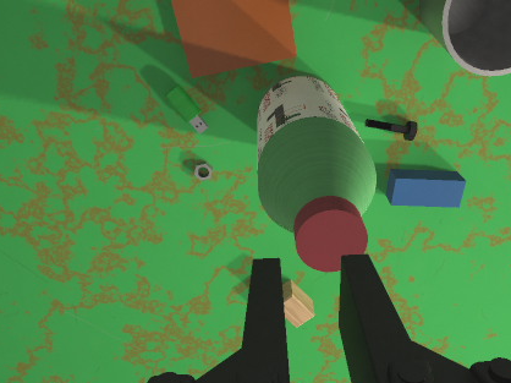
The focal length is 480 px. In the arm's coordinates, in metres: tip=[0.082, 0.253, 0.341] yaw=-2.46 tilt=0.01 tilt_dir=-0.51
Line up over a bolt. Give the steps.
Bolt: pixel (394, 127)
Spot straight below the gripper: (275, 72)
Error right in the picture ≈ 0.087 m
Error up in the picture ≈ -0.042 m
Picture right, in the arm's axes = (cos(yaw), sin(yaw)) = (cos(-2.46), sin(-2.46)) = (-0.777, -0.630)
Picture up, in the arm's axes = (-sin(yaw), cos(yaw)) = (0.630, -0.777)
Move = error right × picture right + error up × picture up = 0.087 × (-0.777, -0.630) + (-0.042) × (0.630, -0.777) = (-0.094, -0.022) m
Target = tip + move = (0.082, 0.253) + (-0.094, -0.022) = (-0.012, 0.231) m
Distance to move = √((-0.094)² + (-0.022)²) = 0.097 m
Lined up to begin with (within 0.02 m)? 0.097 ≥ 0.02, so no
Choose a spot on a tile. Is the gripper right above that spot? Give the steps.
Tile: pixel (234, 33)
Spot straight below the gripper: (275, 72)
Error right in the picture ≈ -0.028 m
Error up in the picture ≈ 0.028 m
Picture right, in the arm's axes = (cos(yaw), sin(yaw)) = (cos(-2.46), sin(-2.46)) = (-0.777, -0.630)
Picture up, in the arm's axes = (-sin(yaw), cos(yaw)) = (0.630, -0.777)
Move = error right × picture right + error up × picture up = -0.028 × (-0.777, -0.630) + 0.028 × (0.630, -0.777) = (0.039, -0.004) m
Target = tip + move = (0.082, 0.253) + (0.039, -0.004) = (0.121, 0.249) m
Distance to move = √(0.039² + (-0.004)²) = 0.039 m
Lined up (within 0.02 m)? 0.039 ≥ 0.02, so no
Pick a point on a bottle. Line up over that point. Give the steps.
Bottle: pixel (313, 169)
Spot straight below the gripper: (275, 72)
Error right in the picture ≈ 0.012 m
Error up in the picture ≈ -0.012 m
Picture right, in the arm's axes = (cos(yaw), sin(yaw)) = (cos(-2.46), sin(-2.46)) = (-0.777, -0.630)
Picture up, in the arm's axes = (-sin(yaw), cos(yaw)) = (0.630, -0.777)
Move = error right × picture right + error up × picture up = 0.012 × (-0.777, -0.630) + (-0.012) × (0.630, -0.777) = (-0.017, 0.002) m
Target = tip + move = (0.082, 0.253) + (-0.017, 0.002) = (0.065, 0.255) m
Distance to move = √((-0.017)² + 0.002²) = 0.017 m
Lined up to begin with (within 0.02 m)? 0.017 < 0.02, so yes
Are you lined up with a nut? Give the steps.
Nut: pixel (203, 175)
Spot straight below the gripper: (275, 72)
Error right in the picture ≈ -0.060 m
Error up in the picture ≈ -0.077 m
Picture right, in the arm's axes = (cos(yaw), sin(yaw)) = (cos(-2.46), sin(-2.46)) = (-0.777, -0.630)
Picture up, in the arm's axes = (-sin(yaw), cos(yaw)) = (0.630, -0.777)
Move = error right × picture right + error up × picture up = -0.060 × (-0.777, -0.630) + (-0.077) × (0.630, -0.777) = (-0.002, 0.098) m
Target = tip + move = (0.082, 0.253) + (-0.002, 0.098) = (0.080, 0.351) m
Distance to move = √((-0.002)² + 0.098²) = 0.098 m
Lined up (within 0.02 m)? 0.098 ≥ 0.02, so no
